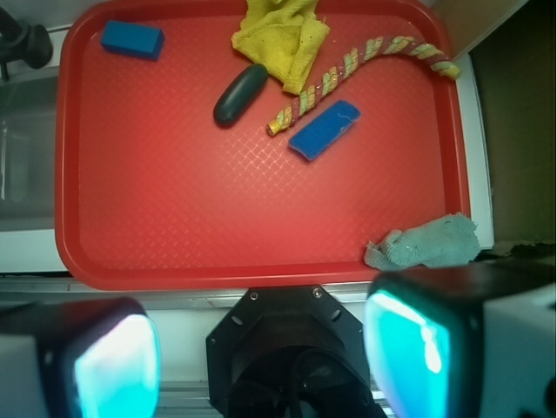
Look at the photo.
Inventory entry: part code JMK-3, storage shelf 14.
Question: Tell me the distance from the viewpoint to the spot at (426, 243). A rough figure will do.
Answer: 25 centimetres

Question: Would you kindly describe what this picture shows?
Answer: A robot's gripper is over a red tray holding two blue pieces, a dark rounded object, a twisted rope-like item and crumpled cloths.

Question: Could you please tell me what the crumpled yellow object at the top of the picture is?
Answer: A yellow cloth

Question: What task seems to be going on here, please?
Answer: A gripper appears to be positioned to handle objects on a tray.

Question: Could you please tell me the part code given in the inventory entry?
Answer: JMK-3

